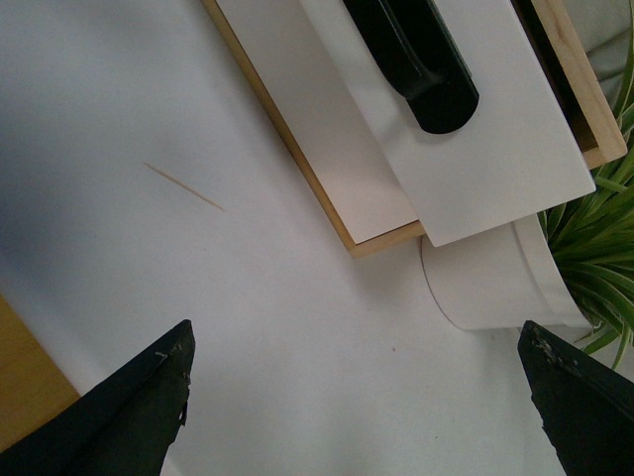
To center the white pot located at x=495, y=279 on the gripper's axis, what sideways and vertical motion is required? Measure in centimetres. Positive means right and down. 16.7, 15.5
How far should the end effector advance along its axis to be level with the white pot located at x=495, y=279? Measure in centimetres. 24.2
